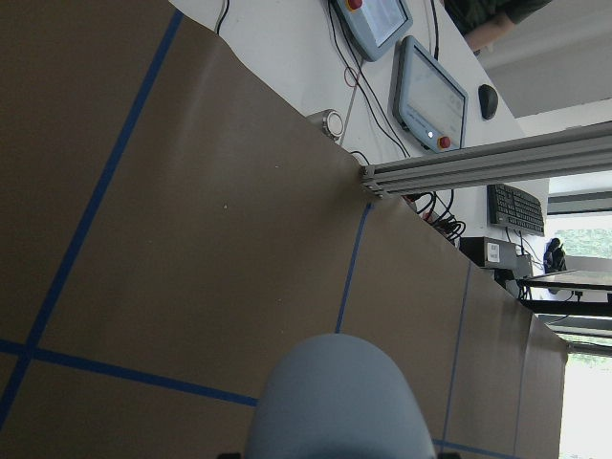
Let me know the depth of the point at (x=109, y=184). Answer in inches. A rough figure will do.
18 in.
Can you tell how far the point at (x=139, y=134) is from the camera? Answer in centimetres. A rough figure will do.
47 cm.
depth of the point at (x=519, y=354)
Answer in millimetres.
1222 mm.
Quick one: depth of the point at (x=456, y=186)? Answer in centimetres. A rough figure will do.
66 cm.
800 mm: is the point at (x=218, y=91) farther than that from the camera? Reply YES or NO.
NO.
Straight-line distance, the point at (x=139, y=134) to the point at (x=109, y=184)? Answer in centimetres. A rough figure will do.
6 cm.
